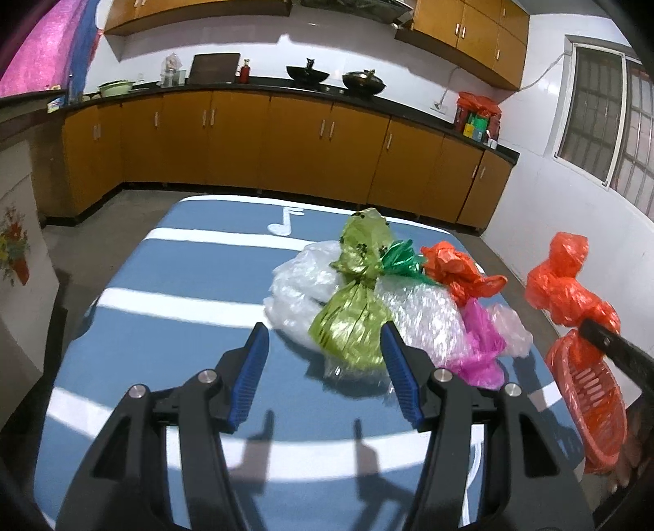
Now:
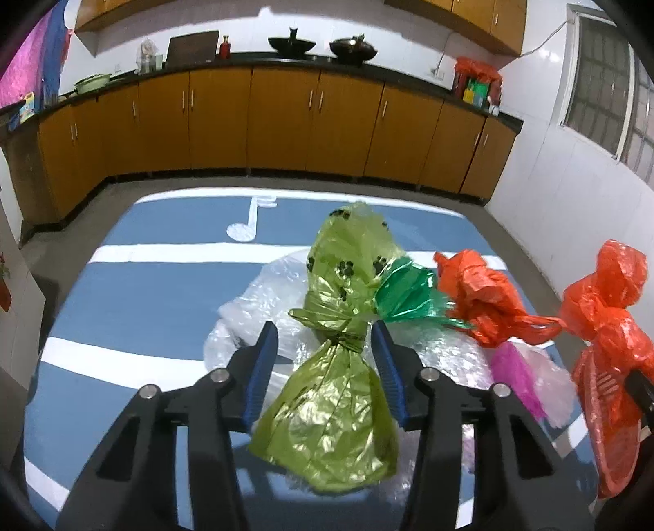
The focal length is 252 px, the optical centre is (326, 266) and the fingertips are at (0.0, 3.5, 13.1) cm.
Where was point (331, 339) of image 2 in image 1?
[356, 279]
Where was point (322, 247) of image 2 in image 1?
[348, 232]
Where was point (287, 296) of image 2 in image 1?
[323, 263]
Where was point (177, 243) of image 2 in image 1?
[227, 231]
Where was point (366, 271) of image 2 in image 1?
[374, 252]
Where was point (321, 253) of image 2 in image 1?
[347, 235]
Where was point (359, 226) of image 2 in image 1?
[371, 224]
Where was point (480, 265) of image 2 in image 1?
[449, 248]
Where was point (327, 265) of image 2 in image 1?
[351, 243]
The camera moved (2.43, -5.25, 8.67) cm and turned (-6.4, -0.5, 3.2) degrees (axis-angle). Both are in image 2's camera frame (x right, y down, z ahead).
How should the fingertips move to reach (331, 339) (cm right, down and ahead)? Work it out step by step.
Match in image 1: (356, 279)
Lens distortion: small
Without the rotation = (356, 279) rotated by (6.4, 0.5, -3.2) degrees = (358, 249)
Disparity in y = 249 − 339 = -90 px
Pixels from centre = 249 − 266 = -17 px
Depth = (focal length × move down − pixels from centre × move ahead) / disparity = (252 × (-5.25) − (-17) × 8.67) / (-90) = (-1323 − (-147.39)) / (-90) = -1175.61 / (-90) = 13.1 cm
Right of the camera = (x − centre x) × depth / focal length = (331 − 326) × 13.1 / 252 = 0.3 cm
Down from the camera = (y − centre y) × depth / focal length = (339 − 266) × 13.1 / 252 = 3.8 cm
From the fingertips = (right, down, depth) − fingertips = (0.3, 3.8, 13.1) − (0.0, 3.5, 13.1) = (0.3, 0.3, 0.0) cm
Between the fingers? yes
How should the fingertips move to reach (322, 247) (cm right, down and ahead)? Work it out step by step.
Match in image 1: (348, 232)
Lens distortion: small
Without the rotation = (348, 232) rotated by (6.4, 0.5, -3.2) degrees = (348, 201)
Disparity in y = 201 − 247 = -46 px
Pixels from centre = 201 − 266 = -65 px
Depth = (focal length × move down − pixels from centre × move ahead) / disparity = (252 × (-5.25) − (-65) × 8.67) / (-46) = (-1323 − (-563.55)) / (-46) = -759.45 / (-46) = 16.5 cm
Right of the camera = (x − centre x) × depth / focal length = (322 − 326) × 16.5 / 252 = -0.3 cm
Down from the camera = (y − centre y) × depth / focal length = (247 − 266) × 16.5 / 252 = -1.2 cm
From the fingertips = (right, down, depth) − fingertips = (-0.3, -1.2, 16.5) − (0.0, 3.5, 13.1) = (-0.3, -4.7, 3.4) cm
Between the fingers? no
